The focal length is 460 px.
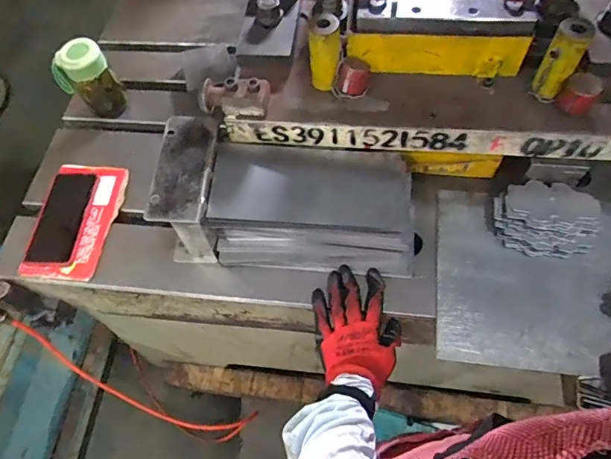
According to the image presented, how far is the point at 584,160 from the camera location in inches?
24.86

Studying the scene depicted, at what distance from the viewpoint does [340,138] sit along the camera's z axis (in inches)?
25.68

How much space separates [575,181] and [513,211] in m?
0.12

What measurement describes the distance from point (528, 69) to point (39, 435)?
1.50m

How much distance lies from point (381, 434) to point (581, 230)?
2.544 ft

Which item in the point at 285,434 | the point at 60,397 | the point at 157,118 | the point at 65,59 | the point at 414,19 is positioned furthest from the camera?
the point at 60,397

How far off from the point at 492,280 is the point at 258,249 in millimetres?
335

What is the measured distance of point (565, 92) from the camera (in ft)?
1.96

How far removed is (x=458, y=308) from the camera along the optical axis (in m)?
0.63

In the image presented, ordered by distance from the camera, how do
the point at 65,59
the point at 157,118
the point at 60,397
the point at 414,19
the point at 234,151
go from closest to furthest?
the point at 414,19
the point at 234,151
the point at 65,59
the point at 157,118
the point at 60,397

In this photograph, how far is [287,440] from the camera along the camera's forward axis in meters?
0.50

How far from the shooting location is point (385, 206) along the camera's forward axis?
0.66 metres

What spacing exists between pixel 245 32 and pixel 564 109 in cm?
46.5

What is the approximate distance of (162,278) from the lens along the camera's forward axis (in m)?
0.68

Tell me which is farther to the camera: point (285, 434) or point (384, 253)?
point (384, 253)

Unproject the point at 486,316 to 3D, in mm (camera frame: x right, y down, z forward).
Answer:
(244, 117, 620)

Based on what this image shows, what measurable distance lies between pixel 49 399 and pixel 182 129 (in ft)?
3.63

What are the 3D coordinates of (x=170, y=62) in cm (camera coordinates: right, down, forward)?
(-26.2, -32.5, 88.9)

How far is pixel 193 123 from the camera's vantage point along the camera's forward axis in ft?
2.10

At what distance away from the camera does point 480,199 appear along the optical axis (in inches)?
28.09

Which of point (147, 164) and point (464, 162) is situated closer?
point (464, 162)

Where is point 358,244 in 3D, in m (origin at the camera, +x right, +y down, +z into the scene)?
(0.074, 0.020, 0.634)
